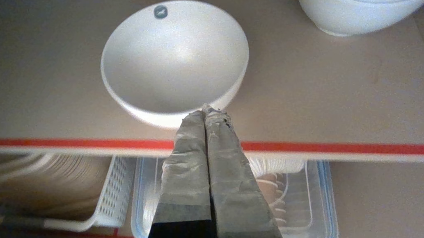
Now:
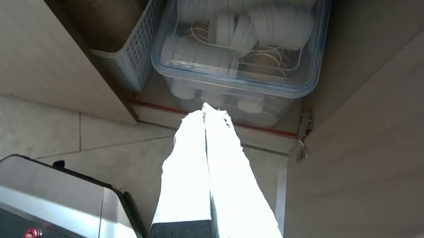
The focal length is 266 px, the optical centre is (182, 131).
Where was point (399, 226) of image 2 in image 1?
out of view
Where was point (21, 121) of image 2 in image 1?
out of view
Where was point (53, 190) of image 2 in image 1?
out of view
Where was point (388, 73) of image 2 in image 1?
out of view
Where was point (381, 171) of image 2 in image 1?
out of view
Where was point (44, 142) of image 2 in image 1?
out of view
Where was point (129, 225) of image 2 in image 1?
out of view
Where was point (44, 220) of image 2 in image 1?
out of view
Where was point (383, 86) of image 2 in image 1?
out of view
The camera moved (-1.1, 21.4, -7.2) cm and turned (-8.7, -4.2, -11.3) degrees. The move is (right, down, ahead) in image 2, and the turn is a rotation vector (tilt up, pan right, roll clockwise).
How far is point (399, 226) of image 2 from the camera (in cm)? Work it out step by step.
Match in image 1: out of view, so can't triangulate
Depth ≈ 21.9 cm
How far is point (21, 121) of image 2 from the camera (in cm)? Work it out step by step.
Match in image 1: out of view, so can't triangulate
Depth ≈ 85.7 cm
